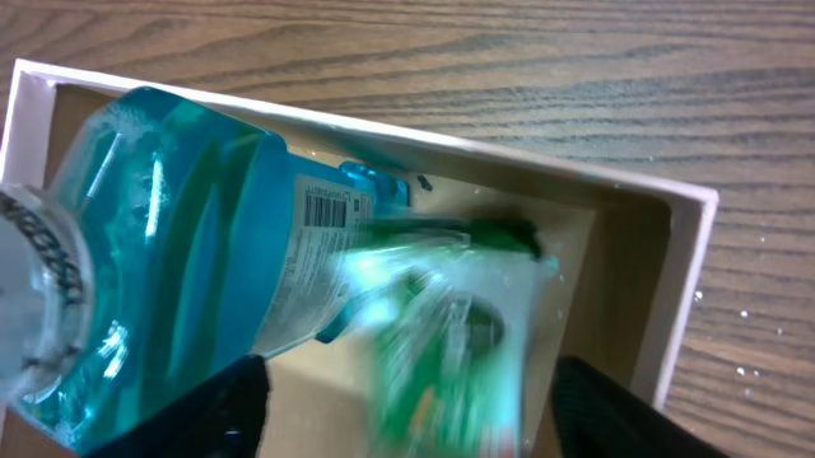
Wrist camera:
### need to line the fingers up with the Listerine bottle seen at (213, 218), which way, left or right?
Left, judging by the image.

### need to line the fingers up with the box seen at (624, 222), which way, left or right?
Right, judging by the image.

